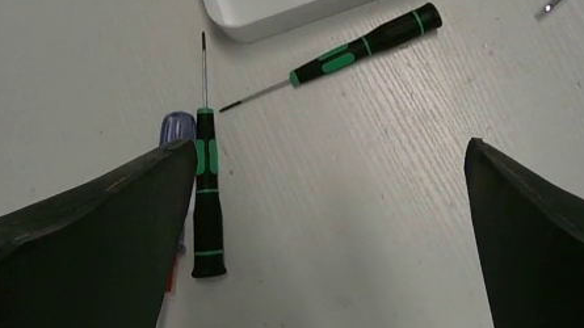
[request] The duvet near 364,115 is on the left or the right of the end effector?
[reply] not in frame
[request] Locate a green-and-black precision driver with one point.
[reply] 364,50
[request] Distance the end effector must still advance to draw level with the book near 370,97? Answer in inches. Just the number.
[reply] no book in view
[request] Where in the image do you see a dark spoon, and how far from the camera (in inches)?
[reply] no dark spoon in view
